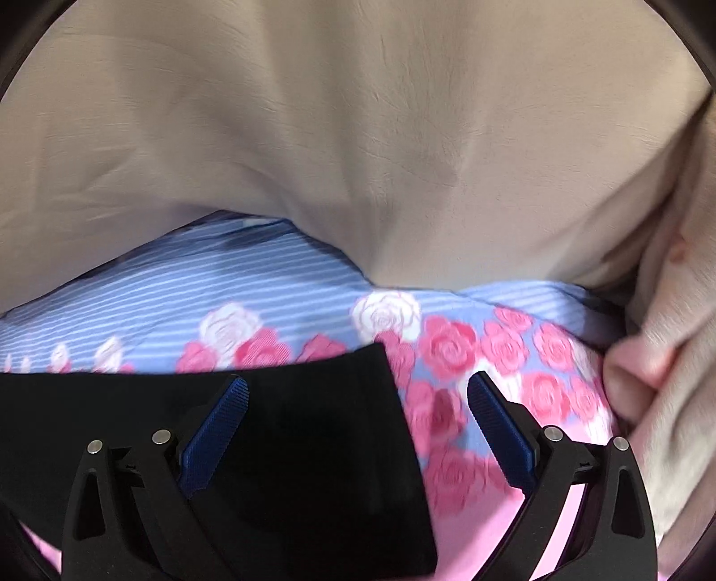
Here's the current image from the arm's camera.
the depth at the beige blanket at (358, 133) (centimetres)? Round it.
about 7 cm
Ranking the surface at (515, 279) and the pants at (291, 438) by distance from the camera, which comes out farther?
the surface at (515, 279)
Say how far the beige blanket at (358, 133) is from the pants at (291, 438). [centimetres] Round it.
about 13 cm
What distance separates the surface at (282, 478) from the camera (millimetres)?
about 106 mm
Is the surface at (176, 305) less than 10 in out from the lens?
yes
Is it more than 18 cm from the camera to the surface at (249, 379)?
no
